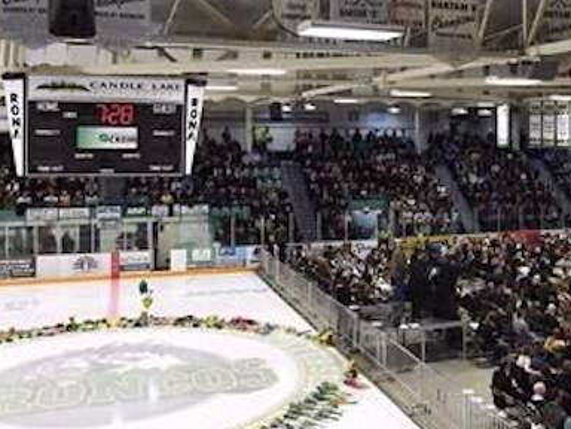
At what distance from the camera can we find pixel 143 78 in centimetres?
1327

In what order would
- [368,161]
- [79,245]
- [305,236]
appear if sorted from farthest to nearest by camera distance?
[368,161] → [305,236] → [79,245]

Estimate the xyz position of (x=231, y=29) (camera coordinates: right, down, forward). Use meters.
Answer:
(-0.76, -2.57, 10.06)

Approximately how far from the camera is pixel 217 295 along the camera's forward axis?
1845 centimetres

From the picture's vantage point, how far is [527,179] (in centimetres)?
3156

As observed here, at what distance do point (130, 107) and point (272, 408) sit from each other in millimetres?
6094

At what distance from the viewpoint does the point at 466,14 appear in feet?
32.0

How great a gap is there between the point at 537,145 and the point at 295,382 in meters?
17.2

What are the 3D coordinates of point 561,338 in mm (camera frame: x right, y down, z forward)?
(3876, 1759, 10489)

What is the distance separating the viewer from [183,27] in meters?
19.1

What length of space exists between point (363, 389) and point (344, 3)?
547cm

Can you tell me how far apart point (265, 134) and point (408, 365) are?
2222cm

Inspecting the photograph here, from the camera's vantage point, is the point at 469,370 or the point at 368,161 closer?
the point at 469,370

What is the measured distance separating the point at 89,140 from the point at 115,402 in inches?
191

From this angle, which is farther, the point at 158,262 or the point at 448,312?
the point at 158,262

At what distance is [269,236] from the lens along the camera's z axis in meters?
23.3

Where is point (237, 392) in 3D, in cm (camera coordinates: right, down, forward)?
(-71, 261, 1051)

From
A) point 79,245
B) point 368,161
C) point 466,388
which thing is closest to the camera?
point 466,388

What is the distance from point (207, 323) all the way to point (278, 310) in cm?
228

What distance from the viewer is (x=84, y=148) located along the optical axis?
12546 millimetres

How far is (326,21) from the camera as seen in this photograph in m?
8.12

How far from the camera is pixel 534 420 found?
9028mm

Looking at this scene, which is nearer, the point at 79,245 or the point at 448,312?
the point at 448,312
